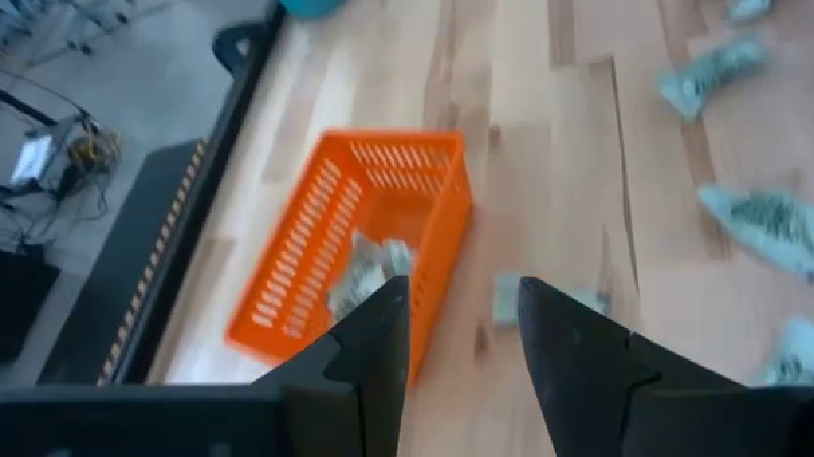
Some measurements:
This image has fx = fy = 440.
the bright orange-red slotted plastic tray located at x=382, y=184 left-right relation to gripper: Left
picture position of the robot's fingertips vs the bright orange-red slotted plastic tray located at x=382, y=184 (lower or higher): Lower
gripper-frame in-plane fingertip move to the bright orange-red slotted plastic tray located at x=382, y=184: Left: 43 millimetres; down: 28 millimetres
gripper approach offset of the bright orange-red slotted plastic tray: 210 millimetres
